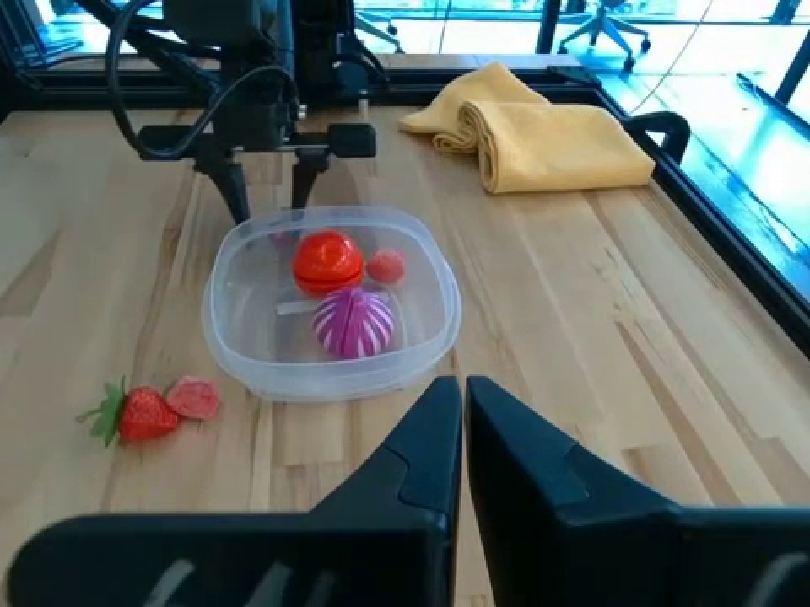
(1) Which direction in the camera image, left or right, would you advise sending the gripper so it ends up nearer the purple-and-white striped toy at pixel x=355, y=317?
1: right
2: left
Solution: 2
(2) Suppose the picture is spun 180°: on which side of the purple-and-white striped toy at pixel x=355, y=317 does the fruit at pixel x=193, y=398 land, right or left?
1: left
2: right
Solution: 2
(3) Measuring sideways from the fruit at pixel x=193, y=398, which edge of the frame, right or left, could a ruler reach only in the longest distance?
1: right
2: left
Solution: 1
